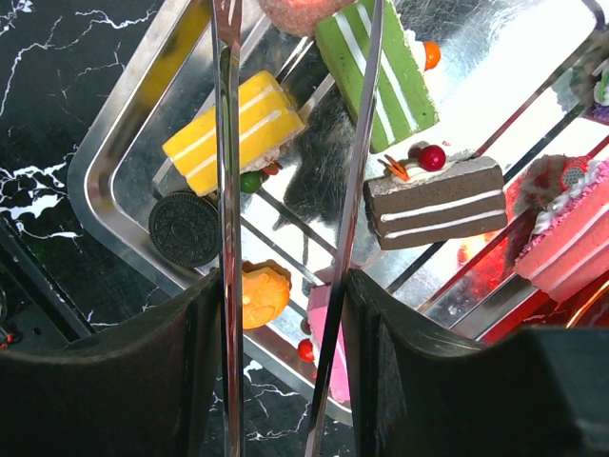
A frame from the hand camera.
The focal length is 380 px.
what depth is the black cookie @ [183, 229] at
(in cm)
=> 21.4 centimetres
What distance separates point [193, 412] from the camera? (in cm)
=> 9.5 centimetres
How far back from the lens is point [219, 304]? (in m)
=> 0.127 metres
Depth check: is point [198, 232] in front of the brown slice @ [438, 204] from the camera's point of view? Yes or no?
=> No
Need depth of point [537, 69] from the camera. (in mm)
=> 185 millimetres
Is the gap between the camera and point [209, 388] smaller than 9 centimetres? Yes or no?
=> No
